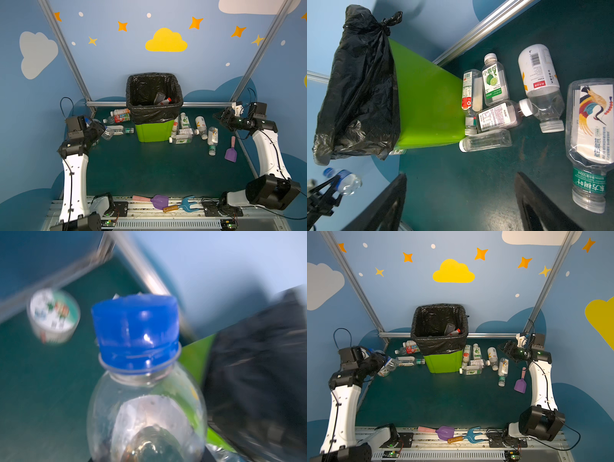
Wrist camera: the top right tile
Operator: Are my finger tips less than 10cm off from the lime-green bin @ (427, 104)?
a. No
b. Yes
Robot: a
